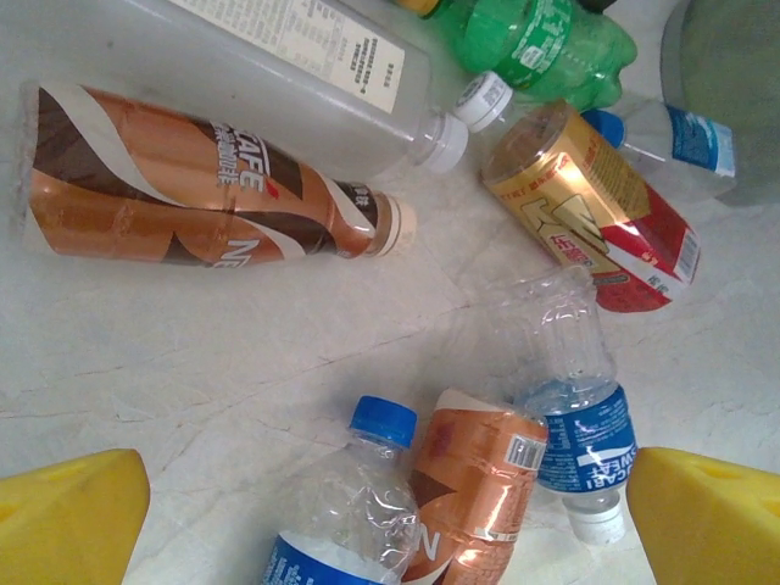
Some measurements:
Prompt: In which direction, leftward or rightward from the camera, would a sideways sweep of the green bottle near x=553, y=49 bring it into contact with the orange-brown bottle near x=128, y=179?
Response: leftward

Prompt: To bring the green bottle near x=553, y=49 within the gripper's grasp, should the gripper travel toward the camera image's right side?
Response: yes

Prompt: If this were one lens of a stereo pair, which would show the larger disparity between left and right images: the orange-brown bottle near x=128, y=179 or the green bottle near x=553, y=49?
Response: the orange-brown bottle

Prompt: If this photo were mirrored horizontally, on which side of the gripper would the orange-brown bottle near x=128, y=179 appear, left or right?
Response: right

